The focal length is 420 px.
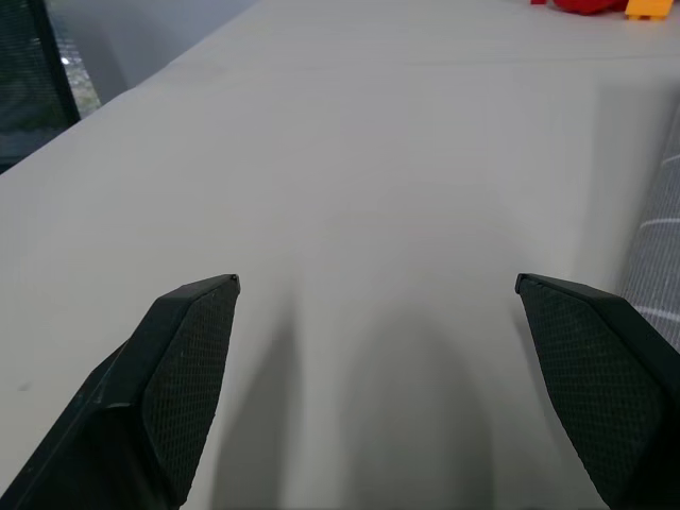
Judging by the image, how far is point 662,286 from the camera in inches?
4.36

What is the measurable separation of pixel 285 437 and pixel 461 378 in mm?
47

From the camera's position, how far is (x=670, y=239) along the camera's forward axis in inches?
4.80

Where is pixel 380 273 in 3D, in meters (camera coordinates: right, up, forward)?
(0.014, -0.005, 0.142)

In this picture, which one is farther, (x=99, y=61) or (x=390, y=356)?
(x=99, y=61)

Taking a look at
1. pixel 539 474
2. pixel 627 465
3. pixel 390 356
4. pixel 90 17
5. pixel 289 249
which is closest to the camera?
pixel 627 465

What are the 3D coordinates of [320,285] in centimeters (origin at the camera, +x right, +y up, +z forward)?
(-0.6, -0.9, 14.0)

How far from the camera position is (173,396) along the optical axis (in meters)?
0.066

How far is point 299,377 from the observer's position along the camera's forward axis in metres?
0.115

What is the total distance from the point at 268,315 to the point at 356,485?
0.057 meters

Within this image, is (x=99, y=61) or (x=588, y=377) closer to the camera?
(x=588, y=377)

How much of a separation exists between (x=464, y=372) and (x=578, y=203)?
95mm

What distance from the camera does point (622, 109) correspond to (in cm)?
22.1

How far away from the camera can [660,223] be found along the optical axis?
13.1 cm

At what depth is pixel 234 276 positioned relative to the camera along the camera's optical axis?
0.104 meters

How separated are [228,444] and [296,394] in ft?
0.067

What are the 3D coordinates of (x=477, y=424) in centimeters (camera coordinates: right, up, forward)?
(3.3, -4.0, 9.9)

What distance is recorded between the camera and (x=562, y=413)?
80 millimetres

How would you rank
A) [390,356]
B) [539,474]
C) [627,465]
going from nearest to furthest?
[627,465] < [539,474] < [390,356]

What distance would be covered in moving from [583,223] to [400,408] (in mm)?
101

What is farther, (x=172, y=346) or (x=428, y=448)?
(x=428, y=448)

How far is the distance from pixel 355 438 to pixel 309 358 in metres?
0.026

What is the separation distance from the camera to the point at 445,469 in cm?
9.3
